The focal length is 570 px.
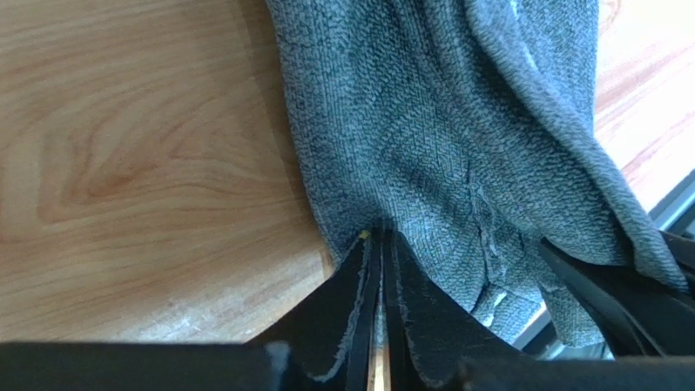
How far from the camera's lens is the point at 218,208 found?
117 millimetres

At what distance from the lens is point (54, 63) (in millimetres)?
84

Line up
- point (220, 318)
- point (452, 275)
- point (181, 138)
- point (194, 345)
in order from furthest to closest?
point (452, 275), point (220, 318), point (181, 138), point (194, 345)

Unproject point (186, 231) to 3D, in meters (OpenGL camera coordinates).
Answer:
(-0.032, -0.007, -0.115)

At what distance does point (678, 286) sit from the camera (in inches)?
5.05

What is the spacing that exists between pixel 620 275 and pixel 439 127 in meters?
0.06

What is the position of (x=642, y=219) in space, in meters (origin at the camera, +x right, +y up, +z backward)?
(0.070, -0.006, -0.129)

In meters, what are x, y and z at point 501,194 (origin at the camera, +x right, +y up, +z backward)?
(0.043, 0.000, -0.157)

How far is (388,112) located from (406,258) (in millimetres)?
33

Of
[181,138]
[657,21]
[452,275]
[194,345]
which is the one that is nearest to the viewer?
[194,345]

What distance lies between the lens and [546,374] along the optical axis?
1.26 inches

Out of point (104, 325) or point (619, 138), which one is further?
point (619, 138)

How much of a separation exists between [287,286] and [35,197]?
67mm

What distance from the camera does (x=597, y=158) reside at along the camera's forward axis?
12.6cm

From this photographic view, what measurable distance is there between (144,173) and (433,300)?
0.183ft

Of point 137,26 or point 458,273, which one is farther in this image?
point 458,273

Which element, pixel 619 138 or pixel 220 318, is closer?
pixel 220 318

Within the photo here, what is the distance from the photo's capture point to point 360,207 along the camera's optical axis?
0.14 metres

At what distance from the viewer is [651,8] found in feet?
0.76

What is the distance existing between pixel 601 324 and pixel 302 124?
9.6 centimetres

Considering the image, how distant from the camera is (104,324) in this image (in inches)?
4.38

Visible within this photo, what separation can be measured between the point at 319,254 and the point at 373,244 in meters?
0.02

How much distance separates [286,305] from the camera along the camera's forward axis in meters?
0.15
